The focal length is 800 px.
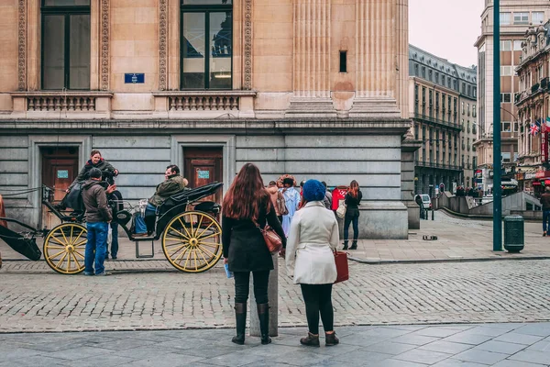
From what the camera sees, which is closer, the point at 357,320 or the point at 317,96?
the point at 357,320

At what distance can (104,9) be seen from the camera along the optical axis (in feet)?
79.5

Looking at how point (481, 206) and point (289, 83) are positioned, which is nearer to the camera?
point (289, 83)

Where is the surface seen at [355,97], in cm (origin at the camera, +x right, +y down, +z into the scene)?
(237, -254, 2355)

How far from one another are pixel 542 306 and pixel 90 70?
17254 mm

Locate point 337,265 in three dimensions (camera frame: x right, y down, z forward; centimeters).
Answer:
(63, 83, 805)

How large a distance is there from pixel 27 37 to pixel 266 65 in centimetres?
741

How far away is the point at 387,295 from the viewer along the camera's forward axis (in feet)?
38.4

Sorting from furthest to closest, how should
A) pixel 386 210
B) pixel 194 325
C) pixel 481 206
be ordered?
pixel 481 206 > pixel 386 210 > pixel 194 325

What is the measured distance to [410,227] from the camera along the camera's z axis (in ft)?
98.5

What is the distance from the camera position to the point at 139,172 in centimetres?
2395

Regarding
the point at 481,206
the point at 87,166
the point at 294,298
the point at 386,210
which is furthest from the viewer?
the point at 481,206

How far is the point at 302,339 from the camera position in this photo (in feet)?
26.3

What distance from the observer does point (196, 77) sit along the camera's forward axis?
2452cm

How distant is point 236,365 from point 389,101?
1724 centimetres

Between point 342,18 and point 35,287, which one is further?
point 342,18

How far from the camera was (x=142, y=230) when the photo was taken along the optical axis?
1493cm

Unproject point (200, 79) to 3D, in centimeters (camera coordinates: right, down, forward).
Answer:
(-230, -320, 2450)

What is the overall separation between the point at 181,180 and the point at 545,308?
283 inches

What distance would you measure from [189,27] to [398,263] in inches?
448

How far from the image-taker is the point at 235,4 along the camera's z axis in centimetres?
2423

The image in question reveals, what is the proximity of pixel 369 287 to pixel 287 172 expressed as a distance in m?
11.1

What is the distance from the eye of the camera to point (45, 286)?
1260 cm
